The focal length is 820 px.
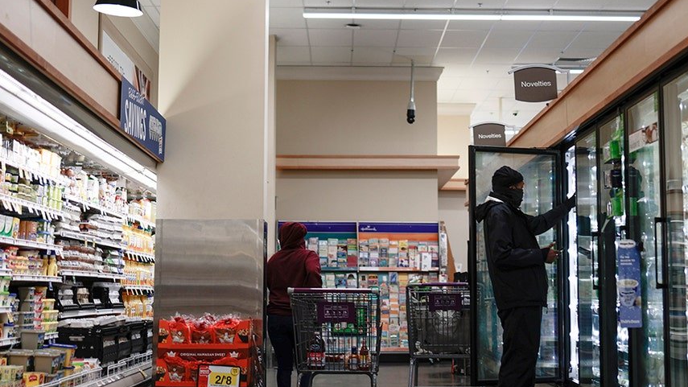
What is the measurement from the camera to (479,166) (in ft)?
21.6

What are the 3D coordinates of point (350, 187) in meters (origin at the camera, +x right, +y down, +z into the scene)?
(0.11, -0.11, 13.74)

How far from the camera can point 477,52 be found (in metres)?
13.3

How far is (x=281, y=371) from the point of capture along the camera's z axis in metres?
6.50

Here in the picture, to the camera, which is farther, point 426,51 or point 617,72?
point 426,51

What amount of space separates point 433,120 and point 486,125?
13.1ft

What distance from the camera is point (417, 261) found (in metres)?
13.2

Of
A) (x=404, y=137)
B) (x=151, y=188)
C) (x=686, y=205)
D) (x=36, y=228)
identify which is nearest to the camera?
(x=686, y=205)

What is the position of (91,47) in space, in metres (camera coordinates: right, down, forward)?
(-1.48, -0.86, 4.96)

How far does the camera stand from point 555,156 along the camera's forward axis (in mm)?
6686

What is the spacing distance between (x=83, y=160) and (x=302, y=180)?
7564mm

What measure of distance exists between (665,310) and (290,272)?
3.09m

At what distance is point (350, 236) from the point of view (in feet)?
43.9

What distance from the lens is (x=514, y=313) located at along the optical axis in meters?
5.59

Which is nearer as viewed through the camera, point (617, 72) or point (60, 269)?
point (617, 72)

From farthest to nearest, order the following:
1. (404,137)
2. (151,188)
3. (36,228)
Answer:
(404,137), (151,188), (36,228)

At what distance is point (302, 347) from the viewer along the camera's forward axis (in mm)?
6159

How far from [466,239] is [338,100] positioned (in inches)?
198

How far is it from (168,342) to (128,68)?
18.8ft

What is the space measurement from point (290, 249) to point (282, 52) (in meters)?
7.12

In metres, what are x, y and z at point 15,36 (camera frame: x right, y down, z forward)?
(-1.43, -0.68, 3.71)

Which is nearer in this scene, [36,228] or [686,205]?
[686,205]

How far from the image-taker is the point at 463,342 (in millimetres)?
7085
